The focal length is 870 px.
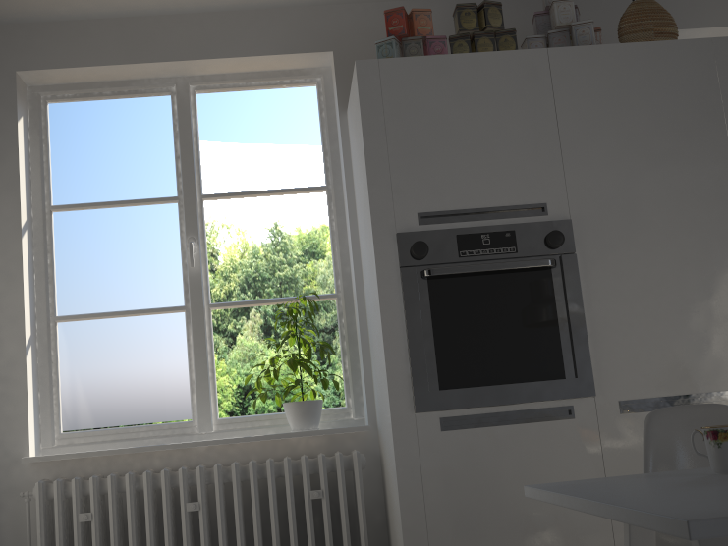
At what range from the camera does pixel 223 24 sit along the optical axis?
3.61 metres

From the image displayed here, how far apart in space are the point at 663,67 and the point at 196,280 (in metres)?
1.96

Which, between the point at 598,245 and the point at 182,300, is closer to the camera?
the point at 598,245

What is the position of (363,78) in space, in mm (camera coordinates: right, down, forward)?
(-4, -682, 3066)

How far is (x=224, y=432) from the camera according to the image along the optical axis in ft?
11.3

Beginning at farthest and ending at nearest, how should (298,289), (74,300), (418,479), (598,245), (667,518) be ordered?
(298,289) → (74,300) → (598,245) → (418,479) → (667,518)

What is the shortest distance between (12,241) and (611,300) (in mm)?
2261

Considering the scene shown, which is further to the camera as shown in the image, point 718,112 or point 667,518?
point 718,112

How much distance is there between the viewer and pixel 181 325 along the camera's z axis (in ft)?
11.7

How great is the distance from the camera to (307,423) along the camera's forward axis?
10.8ft

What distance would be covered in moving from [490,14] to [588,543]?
1.88m

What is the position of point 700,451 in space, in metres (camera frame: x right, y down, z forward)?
(0.85, 0.45, 2.21)

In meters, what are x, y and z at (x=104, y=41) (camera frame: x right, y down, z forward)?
(-1.06, -0.94, 3.55)

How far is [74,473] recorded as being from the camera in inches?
127

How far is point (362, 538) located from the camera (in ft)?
10.3

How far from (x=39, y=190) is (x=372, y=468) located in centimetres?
177

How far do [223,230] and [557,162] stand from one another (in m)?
9.45

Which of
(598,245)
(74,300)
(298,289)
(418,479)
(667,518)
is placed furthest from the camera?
(298,289)

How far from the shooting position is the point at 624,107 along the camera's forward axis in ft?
10.2

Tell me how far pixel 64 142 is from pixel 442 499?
84.9 inches

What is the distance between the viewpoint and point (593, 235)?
3.02 meters

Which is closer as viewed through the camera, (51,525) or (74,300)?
(51,525)

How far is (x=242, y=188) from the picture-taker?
1239 centimetres
